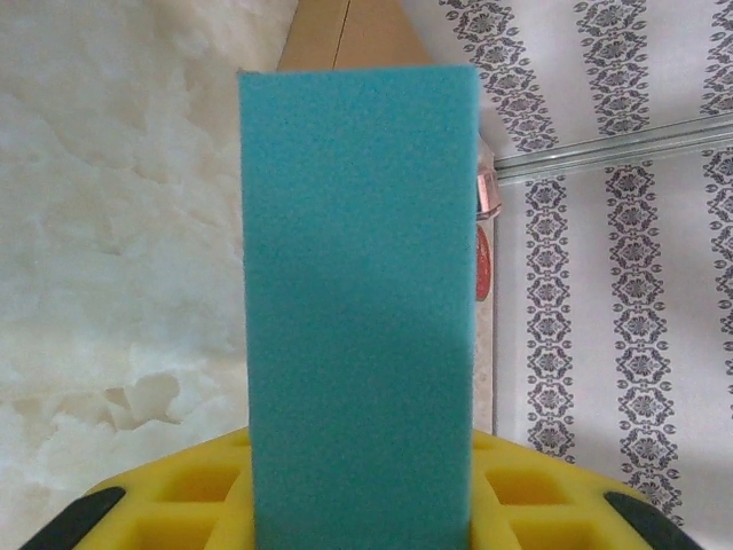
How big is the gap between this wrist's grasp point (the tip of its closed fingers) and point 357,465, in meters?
0.038

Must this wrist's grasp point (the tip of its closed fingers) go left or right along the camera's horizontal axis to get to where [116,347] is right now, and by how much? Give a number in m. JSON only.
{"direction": "left", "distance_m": 0.118}

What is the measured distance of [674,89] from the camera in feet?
2.068

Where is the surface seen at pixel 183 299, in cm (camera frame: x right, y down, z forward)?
(-9.7, 1.2, 25.0)

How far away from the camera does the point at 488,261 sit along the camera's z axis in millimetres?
594

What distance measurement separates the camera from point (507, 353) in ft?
2.559

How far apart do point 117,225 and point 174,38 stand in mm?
117

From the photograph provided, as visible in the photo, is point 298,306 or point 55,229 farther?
point 55,229

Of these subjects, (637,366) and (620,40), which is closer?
(620,40)

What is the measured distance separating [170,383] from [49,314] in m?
0.070

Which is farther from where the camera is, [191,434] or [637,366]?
[637,366]

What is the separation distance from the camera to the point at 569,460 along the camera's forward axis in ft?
2.259

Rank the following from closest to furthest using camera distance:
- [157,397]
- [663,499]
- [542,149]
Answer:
1. [157,397]
2. [663,499]
3. [542,149]

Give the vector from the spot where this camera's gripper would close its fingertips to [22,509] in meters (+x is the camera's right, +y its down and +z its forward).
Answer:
(-0.137, 0.059, 0.086)

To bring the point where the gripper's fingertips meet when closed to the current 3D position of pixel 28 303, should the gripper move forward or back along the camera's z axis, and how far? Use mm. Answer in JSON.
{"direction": "forward", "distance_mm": 92}

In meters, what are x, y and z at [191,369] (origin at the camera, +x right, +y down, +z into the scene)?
(-0.093, 0.051, 0.251)

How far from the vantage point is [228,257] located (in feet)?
0.913

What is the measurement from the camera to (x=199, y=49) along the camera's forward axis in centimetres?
26.9

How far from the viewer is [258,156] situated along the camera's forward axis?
0.176ft

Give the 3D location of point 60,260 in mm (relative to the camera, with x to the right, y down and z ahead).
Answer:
(-132, -8, 197)

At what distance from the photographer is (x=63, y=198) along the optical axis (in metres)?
0.200

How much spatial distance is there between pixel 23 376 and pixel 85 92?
0.431 feet

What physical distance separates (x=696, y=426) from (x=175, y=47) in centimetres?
75.6

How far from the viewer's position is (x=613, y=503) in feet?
0.198

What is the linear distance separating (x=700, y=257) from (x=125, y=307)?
0.767 metres

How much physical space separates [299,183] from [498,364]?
2.585ft

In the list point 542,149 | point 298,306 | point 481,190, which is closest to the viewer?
point 298,306
